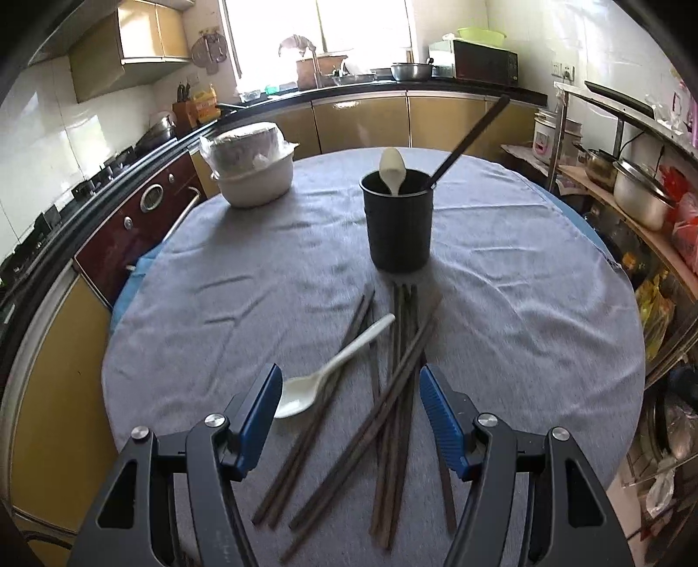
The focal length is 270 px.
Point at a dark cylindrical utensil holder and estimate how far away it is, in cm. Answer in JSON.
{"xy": [398, 223], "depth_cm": 26.4}
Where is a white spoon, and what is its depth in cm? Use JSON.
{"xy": [391, 168], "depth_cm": 27.6}
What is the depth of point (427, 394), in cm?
10.9
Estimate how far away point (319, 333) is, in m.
0.27
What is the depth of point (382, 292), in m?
0.29
